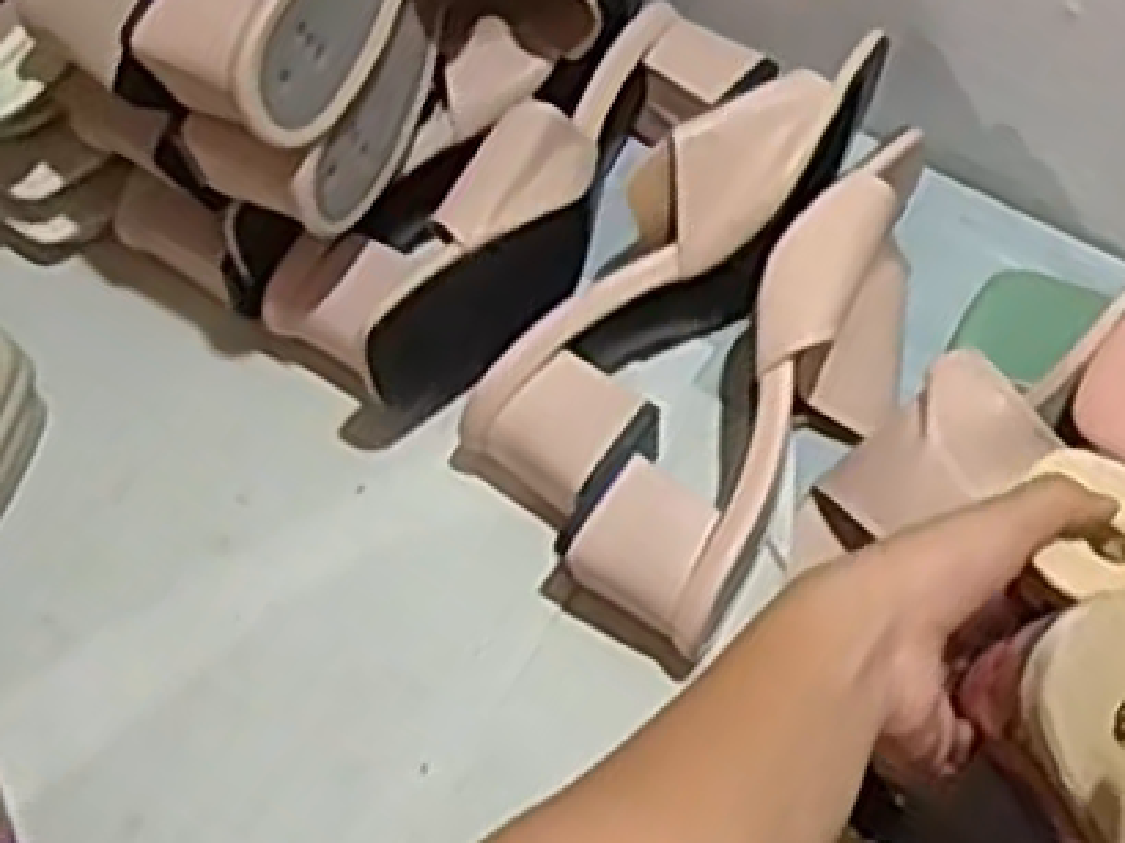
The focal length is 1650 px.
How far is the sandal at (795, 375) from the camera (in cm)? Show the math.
Edges: (923, 139), (585, 595)
Physical size: about 22.4 cm
Size in pixels = sqrt((923 - 585)^2 + (595 - 139)^2) = 568 px
Distance from the camera = focal length * physical size / size in pixels = 1650 * 22.4 / 568 = 65.1 cm
